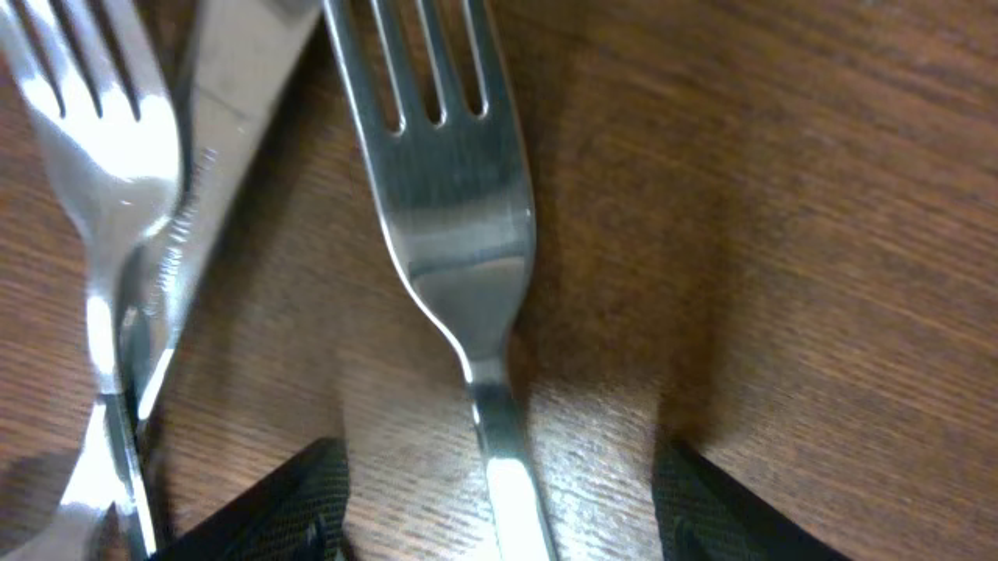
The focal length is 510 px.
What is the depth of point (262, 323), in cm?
9.3
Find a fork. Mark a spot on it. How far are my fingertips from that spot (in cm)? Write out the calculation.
Where the fingertips would meet: at (493, 464), depth ≈ 9.5 cm
Fork: at (448, 172), depth ≈ 8.2 cm
Ahead = object depth − fingertip depth = 8.2 − 9.5 = -1.3 cm
Right of the fingertips ≈ -0.7 cm
Down from the fingertips ≈ -5.2 cm
Distance = √(ahead² + right² + down²) = √((-1.3)² + (-0.7)² + (-5.2)²) = 5.4 cm
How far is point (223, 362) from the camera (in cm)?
9.5
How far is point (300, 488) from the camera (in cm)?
7.5
